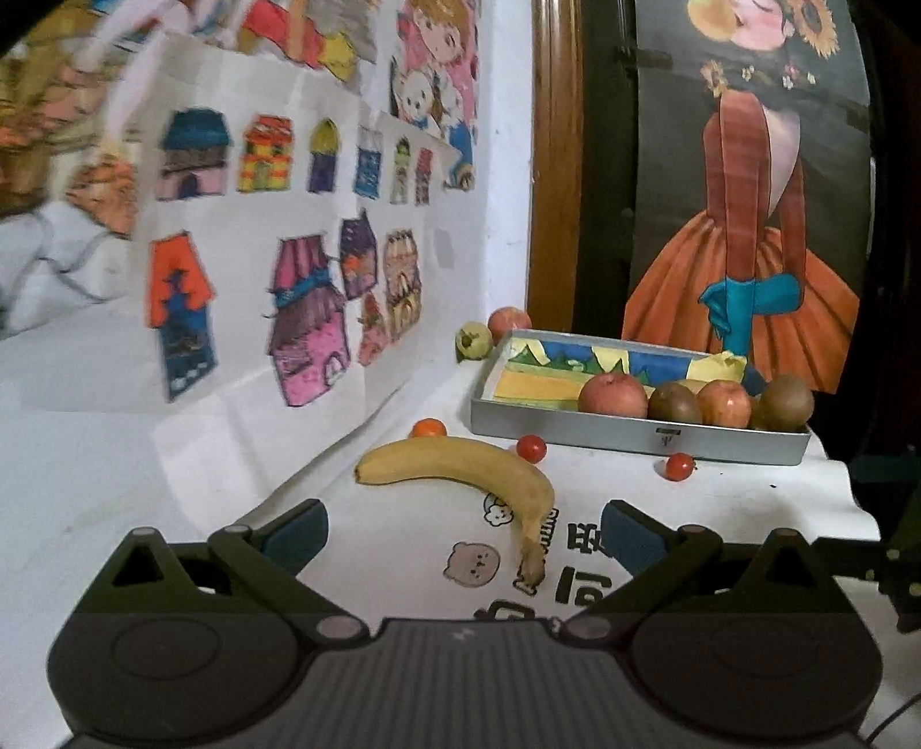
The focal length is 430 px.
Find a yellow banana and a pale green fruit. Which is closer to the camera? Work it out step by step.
Yellow banana: pixel (487, 466), depth ≈ 31.8 cm
Pale green fruit: pixel (475, 339), depth ≈ 57.3 cm
Compare the depths: 31.8 < 57.3
Answer: yellow banana
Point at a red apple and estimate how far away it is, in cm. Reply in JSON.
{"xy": [615, 393], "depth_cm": 37.5}
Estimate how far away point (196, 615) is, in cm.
5.4
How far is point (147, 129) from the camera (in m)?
0.122
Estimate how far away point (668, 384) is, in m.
0.373
